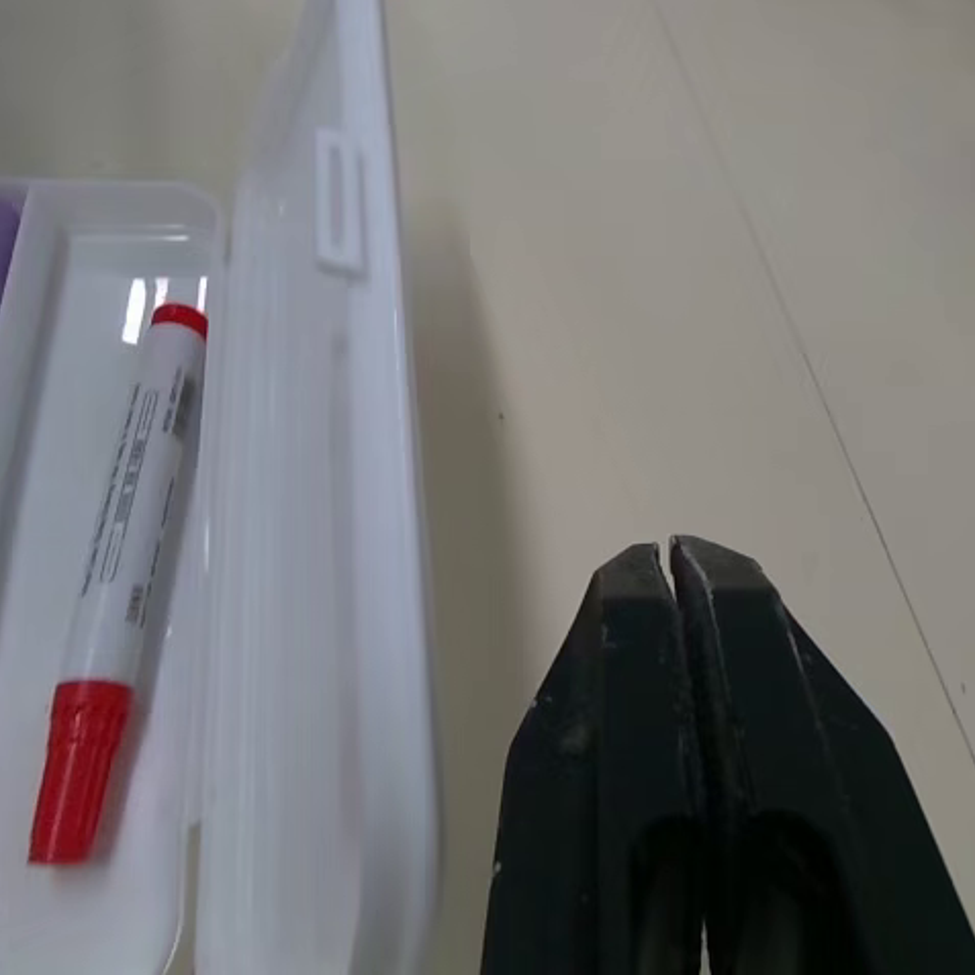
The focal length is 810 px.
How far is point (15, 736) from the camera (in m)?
0.159
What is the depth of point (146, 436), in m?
0.185
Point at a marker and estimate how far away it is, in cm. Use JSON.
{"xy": [103, 648], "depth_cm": 16.1}
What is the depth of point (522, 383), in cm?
22.7
